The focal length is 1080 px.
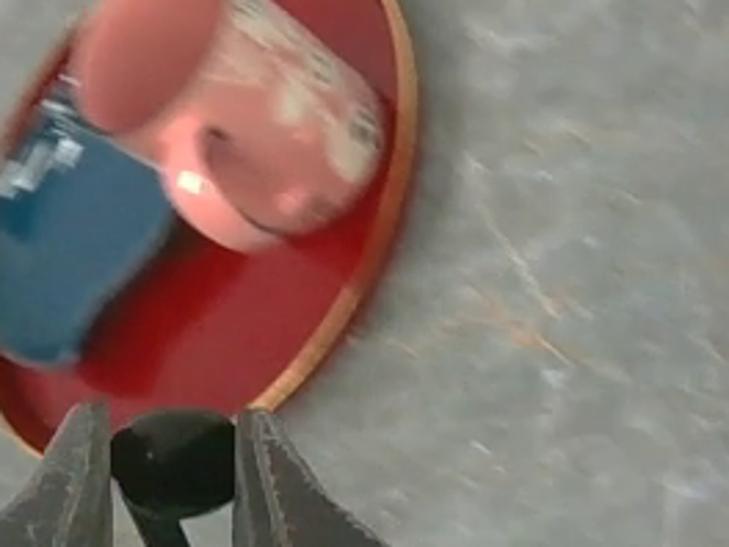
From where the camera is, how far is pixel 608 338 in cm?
41.3

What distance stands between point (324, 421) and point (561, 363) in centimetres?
10.7

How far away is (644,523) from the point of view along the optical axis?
382 millimetres

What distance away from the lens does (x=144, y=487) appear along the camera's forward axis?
14.4 cm

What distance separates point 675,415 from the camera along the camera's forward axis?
390mm

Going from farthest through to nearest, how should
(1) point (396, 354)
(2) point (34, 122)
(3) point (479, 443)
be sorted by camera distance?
(2) point (34, 122), (1) point (396, 354), (3) point (479, 443)

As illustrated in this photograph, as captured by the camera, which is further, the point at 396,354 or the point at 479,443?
the point at 396,354

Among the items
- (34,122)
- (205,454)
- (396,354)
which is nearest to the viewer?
(205,454)

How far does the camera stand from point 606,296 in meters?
0.419

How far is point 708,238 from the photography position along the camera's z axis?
405mm

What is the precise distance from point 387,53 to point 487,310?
0.135 meters

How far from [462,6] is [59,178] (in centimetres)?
24.2

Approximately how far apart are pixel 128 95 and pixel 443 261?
148mm

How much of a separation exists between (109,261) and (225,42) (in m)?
0.176

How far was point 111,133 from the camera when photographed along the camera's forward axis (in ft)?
1.377

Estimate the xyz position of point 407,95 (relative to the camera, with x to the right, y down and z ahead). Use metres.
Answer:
(0.017, -0.075, 0.466)

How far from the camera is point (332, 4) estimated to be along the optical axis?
0.538 m

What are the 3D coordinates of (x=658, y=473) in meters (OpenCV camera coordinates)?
(0.098, 0.068, 0.386)

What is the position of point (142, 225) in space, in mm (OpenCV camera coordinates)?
(-112, -24, 535)

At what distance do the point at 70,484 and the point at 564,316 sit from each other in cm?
33.2

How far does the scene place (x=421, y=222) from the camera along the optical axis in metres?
0.477

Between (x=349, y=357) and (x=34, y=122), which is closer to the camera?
(x=349, y=357)
